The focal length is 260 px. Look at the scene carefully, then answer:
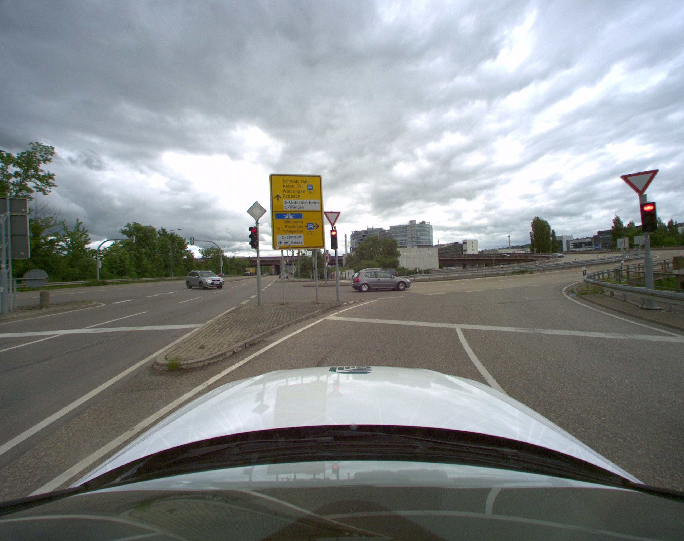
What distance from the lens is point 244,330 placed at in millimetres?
6083

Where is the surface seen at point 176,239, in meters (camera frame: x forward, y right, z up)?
(58.71, -39.12, 6.77)

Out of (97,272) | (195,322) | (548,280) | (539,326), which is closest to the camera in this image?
(539,326)

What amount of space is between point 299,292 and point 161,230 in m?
52.2

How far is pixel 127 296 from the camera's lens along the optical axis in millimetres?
16782

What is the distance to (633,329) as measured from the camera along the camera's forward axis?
19.6 ft

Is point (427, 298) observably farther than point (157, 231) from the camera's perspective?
No

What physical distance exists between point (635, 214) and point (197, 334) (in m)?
13.4

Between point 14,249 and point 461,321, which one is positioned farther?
point 14,249

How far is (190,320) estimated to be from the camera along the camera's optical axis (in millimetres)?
8288

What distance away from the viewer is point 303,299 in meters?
13.9

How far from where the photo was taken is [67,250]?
1248 inches

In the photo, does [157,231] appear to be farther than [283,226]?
Yes

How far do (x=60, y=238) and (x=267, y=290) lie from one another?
2748 centimetres

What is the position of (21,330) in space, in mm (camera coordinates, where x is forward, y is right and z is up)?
(7049, -8950, -1683)

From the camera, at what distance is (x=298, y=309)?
913cm

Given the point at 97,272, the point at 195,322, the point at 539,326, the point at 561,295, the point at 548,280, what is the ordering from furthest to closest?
the point at 97,272 → the point at 548,280 → the point at 561,295 → the point at 195,322 → the point at 539,326

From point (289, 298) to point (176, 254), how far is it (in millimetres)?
57604

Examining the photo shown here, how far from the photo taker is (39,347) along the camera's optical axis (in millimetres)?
5430

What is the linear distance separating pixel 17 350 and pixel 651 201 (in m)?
16.5

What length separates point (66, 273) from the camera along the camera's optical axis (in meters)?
29.6

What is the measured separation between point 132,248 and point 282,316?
4951cm

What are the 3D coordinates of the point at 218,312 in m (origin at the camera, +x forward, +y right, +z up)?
(9.73, -4.90, -1.64)
